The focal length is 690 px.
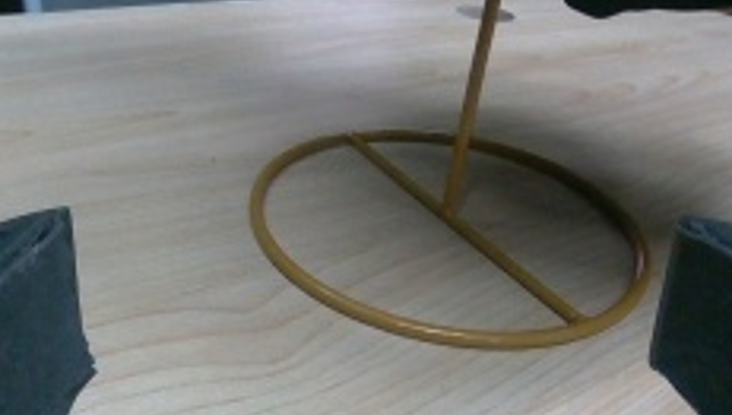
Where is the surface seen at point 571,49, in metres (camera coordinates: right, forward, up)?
(0.153, 0.534, 0.118)

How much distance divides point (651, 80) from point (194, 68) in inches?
12.06

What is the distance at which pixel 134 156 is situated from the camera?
0.307 m

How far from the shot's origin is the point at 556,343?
9.08 inches

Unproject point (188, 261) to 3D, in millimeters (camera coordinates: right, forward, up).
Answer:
(-64, 245, -20)

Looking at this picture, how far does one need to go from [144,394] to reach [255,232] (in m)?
0.090

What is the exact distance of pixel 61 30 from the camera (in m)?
0.447

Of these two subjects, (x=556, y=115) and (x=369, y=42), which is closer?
(x=556, y=115)

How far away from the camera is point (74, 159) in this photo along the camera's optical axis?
0.299 m

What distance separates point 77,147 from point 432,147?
173 millimetres

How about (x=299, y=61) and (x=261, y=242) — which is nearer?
(x=261, y=242)

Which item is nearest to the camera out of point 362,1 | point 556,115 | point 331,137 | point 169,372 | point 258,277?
point 169,372

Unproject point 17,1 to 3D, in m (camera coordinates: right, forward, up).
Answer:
(-0.826, 1.572, 0.490)

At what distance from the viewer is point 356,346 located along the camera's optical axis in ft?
0.711

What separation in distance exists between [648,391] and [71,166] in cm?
24.0

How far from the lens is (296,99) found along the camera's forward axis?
1.275ft

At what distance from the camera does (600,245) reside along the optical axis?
289mm

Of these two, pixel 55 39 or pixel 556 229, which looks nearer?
pixel 556 229

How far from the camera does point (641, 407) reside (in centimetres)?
21.0

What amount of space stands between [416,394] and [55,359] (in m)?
0.134

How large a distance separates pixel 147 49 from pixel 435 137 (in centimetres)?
20.2

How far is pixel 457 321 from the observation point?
0.234m

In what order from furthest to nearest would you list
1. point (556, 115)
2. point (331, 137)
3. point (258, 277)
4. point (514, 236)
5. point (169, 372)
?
point (556, 115) → point (331, 137) → point (514, 236) → point (258, 277) → point (169, 372)
